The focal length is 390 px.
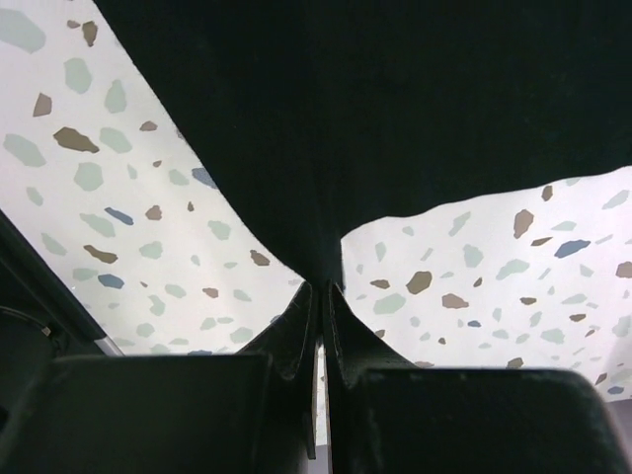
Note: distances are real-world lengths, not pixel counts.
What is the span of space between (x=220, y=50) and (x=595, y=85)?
179 mm

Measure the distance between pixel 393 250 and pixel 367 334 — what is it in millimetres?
157

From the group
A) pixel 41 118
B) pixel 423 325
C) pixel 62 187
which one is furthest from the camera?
pixel 423 325

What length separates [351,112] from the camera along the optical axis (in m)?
0.188

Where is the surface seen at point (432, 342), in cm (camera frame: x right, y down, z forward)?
(8.4, 7.7, 30.1)

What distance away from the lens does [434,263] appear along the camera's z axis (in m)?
0.254

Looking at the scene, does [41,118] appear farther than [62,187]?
No

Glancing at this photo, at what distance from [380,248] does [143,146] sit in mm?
146

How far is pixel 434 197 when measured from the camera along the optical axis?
219mm

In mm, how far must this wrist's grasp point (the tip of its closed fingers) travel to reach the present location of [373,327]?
151

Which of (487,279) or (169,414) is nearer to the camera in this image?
(169,414)

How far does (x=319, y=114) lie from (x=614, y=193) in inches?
7.13

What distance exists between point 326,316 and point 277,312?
17.5cm

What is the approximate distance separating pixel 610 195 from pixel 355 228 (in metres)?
0.152

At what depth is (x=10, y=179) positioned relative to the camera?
205mm

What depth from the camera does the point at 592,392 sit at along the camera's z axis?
0.033 meters

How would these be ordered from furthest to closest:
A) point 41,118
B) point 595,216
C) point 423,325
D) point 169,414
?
point 423,325 > point 595,216 > point 41,118 > point 169,414

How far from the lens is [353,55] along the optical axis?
17.3cm

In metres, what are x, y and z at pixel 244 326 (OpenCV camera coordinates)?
(-0.058, 0.060, 0.282)

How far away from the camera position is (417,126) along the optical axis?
0.193 meters

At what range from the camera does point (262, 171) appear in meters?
0.200

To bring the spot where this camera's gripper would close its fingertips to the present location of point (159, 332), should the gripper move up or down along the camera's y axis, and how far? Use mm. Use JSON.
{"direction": "down", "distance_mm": 47}

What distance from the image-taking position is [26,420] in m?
0.031

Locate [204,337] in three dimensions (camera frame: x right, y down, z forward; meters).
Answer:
(-0.088, 0.070, 0.287)

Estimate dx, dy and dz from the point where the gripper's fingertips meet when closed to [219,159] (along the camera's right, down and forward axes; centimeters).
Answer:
(-5.2, -6.1, 5.0)

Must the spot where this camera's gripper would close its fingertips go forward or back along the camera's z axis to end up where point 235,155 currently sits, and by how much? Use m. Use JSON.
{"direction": "forward", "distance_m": 0.047}

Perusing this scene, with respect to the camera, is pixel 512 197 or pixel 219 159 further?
pixel 512 197
